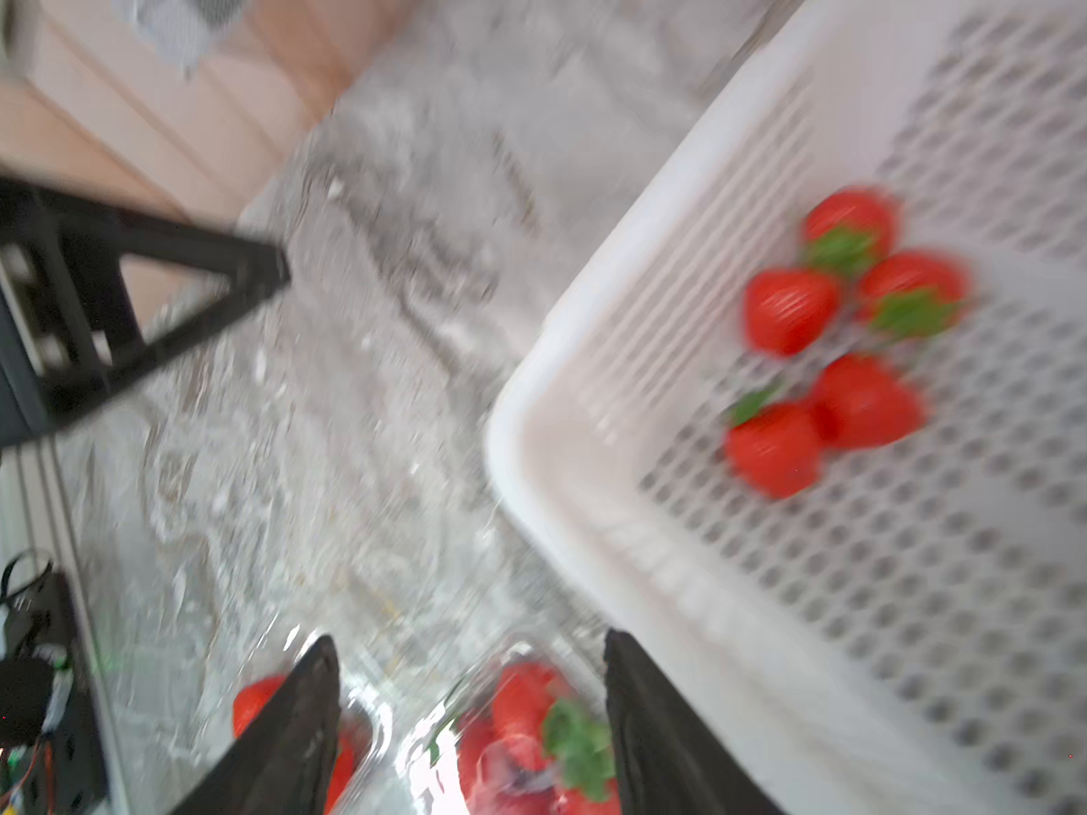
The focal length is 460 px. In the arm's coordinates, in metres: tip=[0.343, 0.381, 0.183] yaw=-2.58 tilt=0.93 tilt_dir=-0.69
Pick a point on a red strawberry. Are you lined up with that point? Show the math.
Red strawberry: at (772, 443)
Spot straight below the gripper: (602, 631)
Error right in the image ~ 0.087 m
Error up in the image ~ 0.074 m
Image right, in the arm's axes = (cos(yaw), sin(yaw)) = (cos(-2.58), sin(-2.58)) = (-0.846, -0.533)
Image up, in the arm's axes = (-sin(yaw), cos(yaw)) = (0.533, -0.846)
Move = error right * image right + error up * image up = 0.087 * (-0.846, -0.533) + 0.074 * (0.533, -0.846) = (-0.034, -0.109) m
New position = tip + move = (0.343, 0.381) + (-0.034, -0.109) = (0.309, 0.272) m
Distance to move = sqrt((-0.034)**2 + (-0.109)**2) = 0.114 m
Lined up (within 0.02 m)? 0.114 >= 0.02, so no
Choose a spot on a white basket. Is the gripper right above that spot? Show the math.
White basket: at (903, 629)
Spot straight below the gripper: (602, 631)
Error right in the image ~ 0.126 m
Error up in the image ~ 0.003 m
Image right, in the arm's axes = (cos(yaw), sin(yaw)) = (cos(-2.58), sin(-2.58)) = (-0.846, -0.533)
Image up, in the arm's axes = (-sin(yaw), cos(yaw)) = (0.533, -0.846)
Move = error right * image right + error up * image up = 0.126 * (-0.846, -0.533) + 0.003 * (0.533, -0.846) = (-0.105, -0.070) m
New position = tip + move = (0.343, 0.381) + (-0.105, -0.070) = (0.238, 0.311) m
Distance to move = sqrt((-0.105)**2 + (-0.070)**2) = 0.126 m
Lined up (within 0.02 m)? 0.126 >= 0.02, so no
